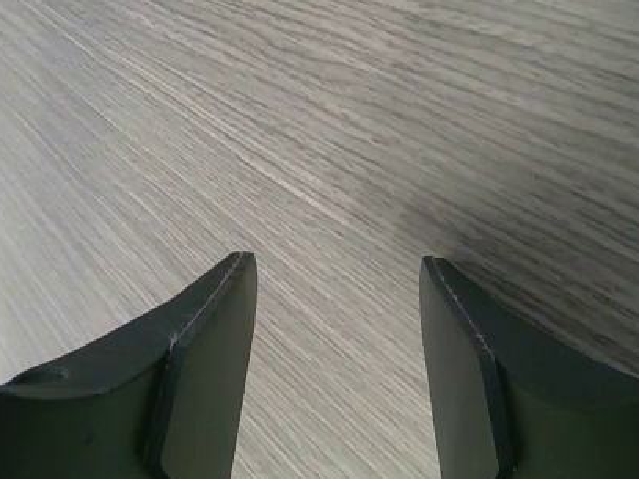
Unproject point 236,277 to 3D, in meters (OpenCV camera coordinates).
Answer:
(-0.017, 0.007, 0.127)

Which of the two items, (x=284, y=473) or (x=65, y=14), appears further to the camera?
(x=65, y=14)

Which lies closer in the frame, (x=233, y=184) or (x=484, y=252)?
(x=484, y=252)

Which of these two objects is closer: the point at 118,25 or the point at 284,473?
the point at 284,473

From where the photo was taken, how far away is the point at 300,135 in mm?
182

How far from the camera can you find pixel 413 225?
0.16 m

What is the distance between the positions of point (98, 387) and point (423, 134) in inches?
3.99

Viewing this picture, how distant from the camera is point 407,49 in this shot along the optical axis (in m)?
0.15

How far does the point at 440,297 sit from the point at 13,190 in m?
0.35

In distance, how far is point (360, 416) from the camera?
18.4cm

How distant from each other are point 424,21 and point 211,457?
0.343 ft

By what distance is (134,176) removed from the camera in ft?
0.87

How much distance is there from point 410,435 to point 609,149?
0.310ft

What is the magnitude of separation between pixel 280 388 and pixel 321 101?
99mm

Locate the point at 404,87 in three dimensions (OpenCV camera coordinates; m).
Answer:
(0.021, -0.038, 0.150)

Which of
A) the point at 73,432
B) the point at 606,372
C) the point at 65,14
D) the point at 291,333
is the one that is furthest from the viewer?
the point at 65,14

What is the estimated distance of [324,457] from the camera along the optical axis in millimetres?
201

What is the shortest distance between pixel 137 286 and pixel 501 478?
0.23 meters

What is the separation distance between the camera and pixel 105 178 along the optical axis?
0.944 feet

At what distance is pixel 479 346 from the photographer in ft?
0.29

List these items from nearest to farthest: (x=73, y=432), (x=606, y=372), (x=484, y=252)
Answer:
(x=73, y=432)
(x=606, y=372)
(x=484, y=252)

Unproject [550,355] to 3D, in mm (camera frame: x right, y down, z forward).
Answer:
(32, 16, 85)

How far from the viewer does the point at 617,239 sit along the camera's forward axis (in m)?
0.12
